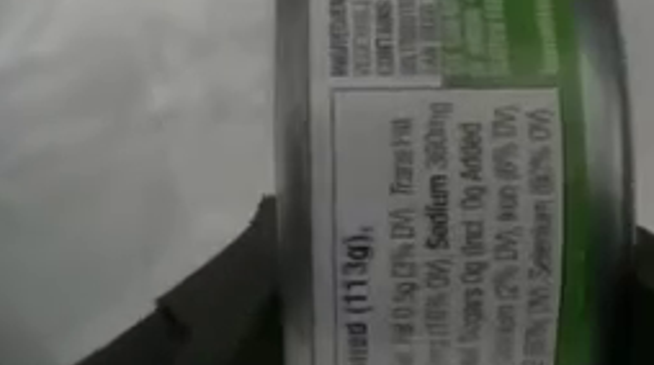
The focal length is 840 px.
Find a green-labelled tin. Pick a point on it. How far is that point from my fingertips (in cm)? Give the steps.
Where the fingertips would meet: at (433, 244), depth ~ 11.0 cm
Green-labelled tin: at (454, 93), depth ~ 7.8 cm
Forward = object depth - fingertip depth = 7.8 - 11.0 = -3.2 cm
Right of the fingertips ~ -0.1 cm
Down from the fingertips ~ -2.0 cm
Total distance = sqrt(forward**2 + right**2 + down**2) = sqrt((-3.2)**2 + (-0.1)**2 + (-2.0)**2) = 3.8 cm
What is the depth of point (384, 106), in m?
0.078
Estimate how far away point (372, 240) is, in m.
0.077
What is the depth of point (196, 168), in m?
0.173
